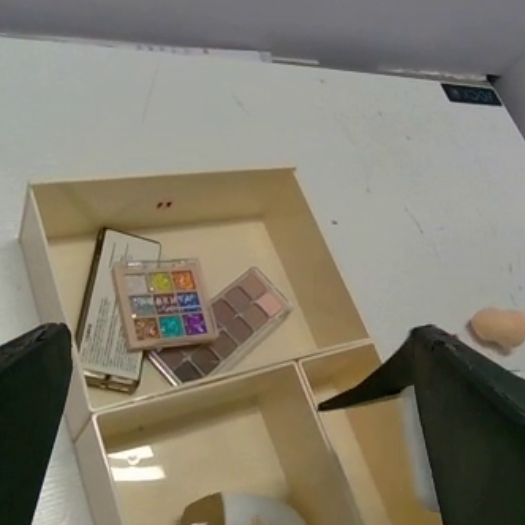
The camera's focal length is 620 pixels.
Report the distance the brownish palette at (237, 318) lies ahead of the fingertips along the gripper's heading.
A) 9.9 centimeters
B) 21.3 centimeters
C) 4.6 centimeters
B
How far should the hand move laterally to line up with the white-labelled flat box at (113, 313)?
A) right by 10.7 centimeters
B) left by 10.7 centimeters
B
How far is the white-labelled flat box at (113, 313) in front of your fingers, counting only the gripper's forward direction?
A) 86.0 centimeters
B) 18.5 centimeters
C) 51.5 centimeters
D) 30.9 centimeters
B
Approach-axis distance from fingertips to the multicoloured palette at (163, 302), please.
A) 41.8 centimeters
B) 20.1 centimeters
B
